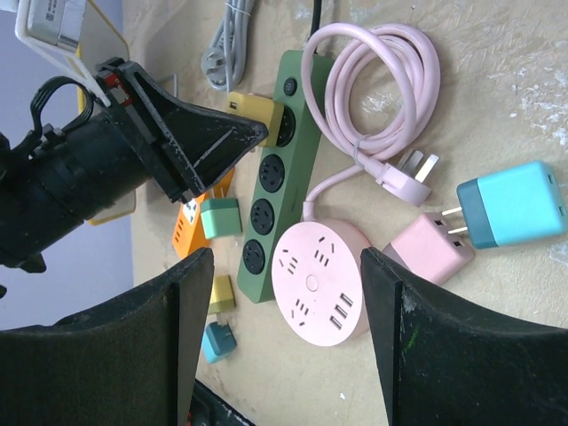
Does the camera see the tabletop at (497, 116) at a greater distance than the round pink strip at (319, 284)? No.
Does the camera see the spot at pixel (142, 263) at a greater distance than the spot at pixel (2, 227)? Yes.
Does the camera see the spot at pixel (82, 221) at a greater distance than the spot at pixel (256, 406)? No.
